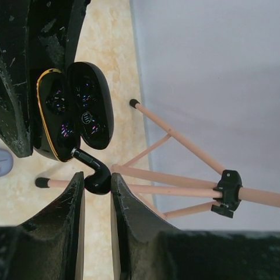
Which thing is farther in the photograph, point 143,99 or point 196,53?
point 143,99

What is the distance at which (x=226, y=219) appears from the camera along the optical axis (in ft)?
2.180

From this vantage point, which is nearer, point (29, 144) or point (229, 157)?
point (29, 144)

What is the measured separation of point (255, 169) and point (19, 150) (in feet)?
1.814

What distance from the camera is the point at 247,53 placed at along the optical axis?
530 mm

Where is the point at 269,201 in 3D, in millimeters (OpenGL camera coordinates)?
(175, -85, -370)

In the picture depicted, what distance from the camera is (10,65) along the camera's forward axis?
9.6 centimetres

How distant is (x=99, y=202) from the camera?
0.573m

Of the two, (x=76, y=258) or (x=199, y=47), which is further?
(x=199, y=47)

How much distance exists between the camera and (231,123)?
589 millimetres

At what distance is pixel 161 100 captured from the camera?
677 millimetres

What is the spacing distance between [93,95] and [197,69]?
1.658 ft

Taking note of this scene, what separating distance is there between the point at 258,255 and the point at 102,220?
0.585 meters

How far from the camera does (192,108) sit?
63.4 cm

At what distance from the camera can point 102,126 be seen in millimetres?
143

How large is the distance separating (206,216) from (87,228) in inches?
12.79

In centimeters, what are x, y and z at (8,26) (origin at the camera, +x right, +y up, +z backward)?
(-4.7, 4.1, -8.4)
